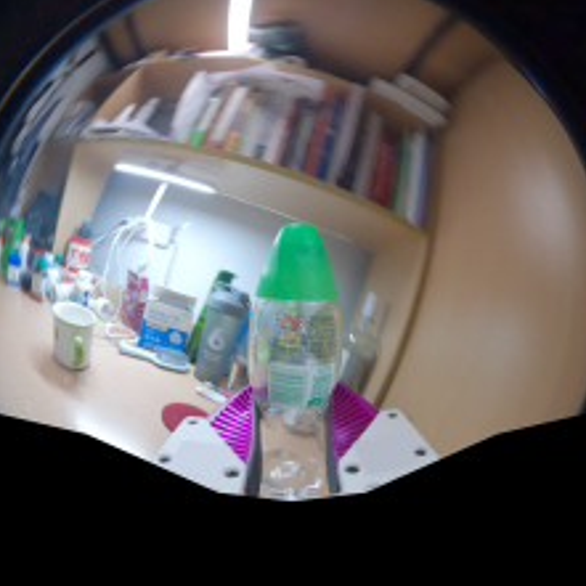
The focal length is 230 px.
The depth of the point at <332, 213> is 50 centimetres.
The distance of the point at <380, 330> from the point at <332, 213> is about 29 centimetres.
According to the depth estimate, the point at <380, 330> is 51 centimetres from the camera.
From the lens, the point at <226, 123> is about 39 centimetres away.
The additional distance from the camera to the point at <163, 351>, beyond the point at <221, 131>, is 7 centimetres.
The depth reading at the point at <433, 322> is 37 centimetres.
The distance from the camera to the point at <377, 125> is 41 centimetres.
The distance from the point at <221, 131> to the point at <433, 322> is 57 centimetres.
